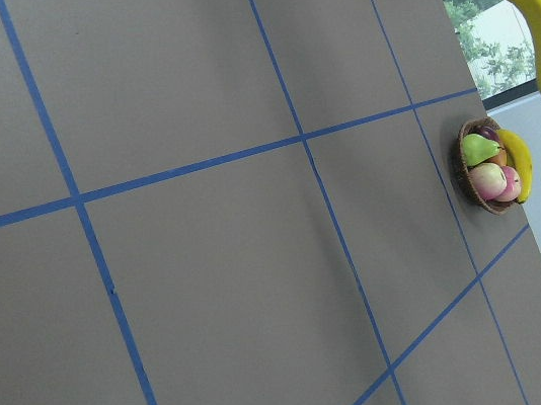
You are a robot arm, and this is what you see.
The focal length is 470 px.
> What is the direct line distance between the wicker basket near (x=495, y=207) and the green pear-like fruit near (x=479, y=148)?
15.7 cm
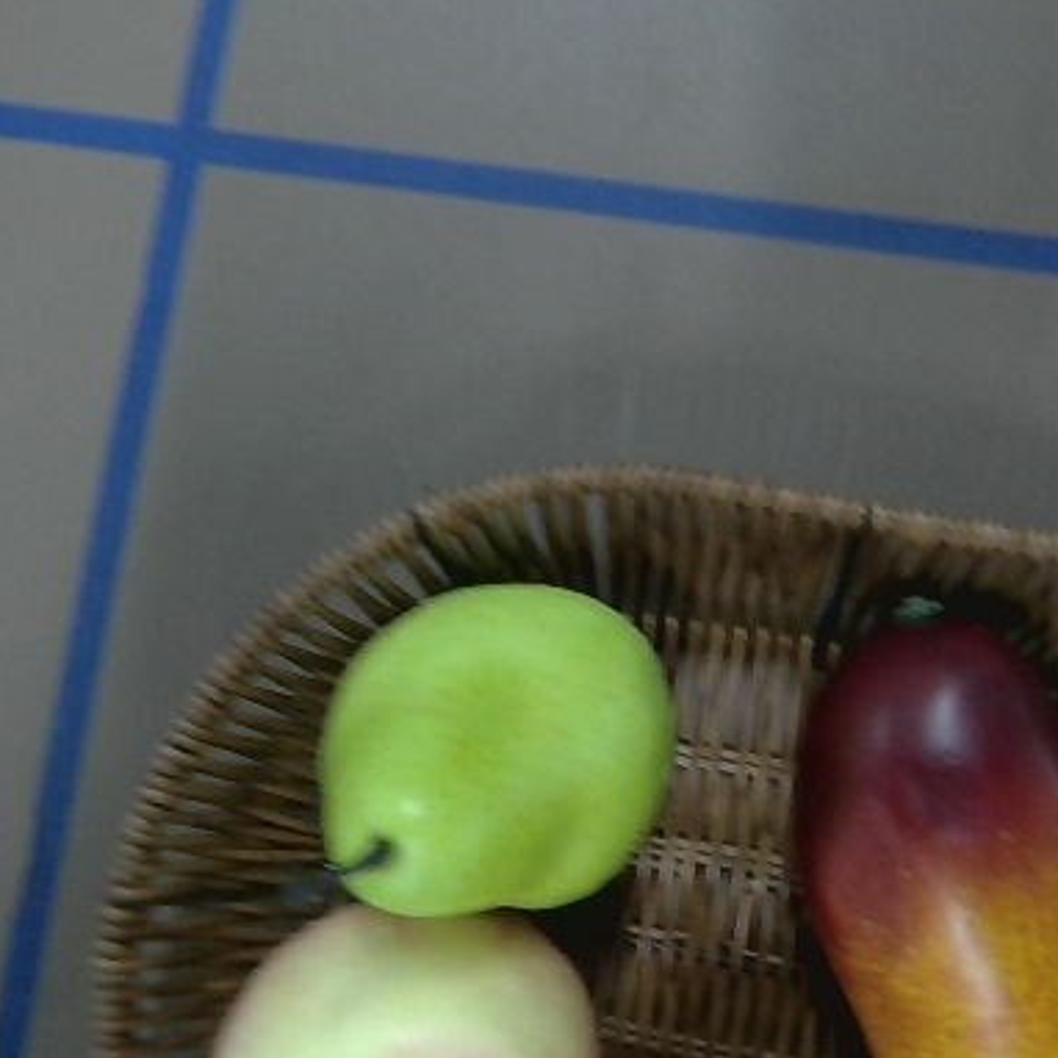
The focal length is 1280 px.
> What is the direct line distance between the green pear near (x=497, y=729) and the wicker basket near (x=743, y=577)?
7.0 cm
